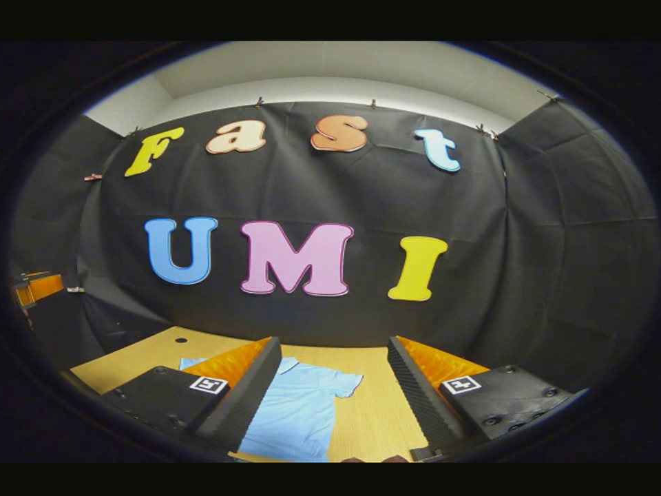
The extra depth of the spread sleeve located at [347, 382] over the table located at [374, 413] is 126 mm.
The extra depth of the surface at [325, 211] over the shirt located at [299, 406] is 306 mm.
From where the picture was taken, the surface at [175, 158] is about 640 mm away.
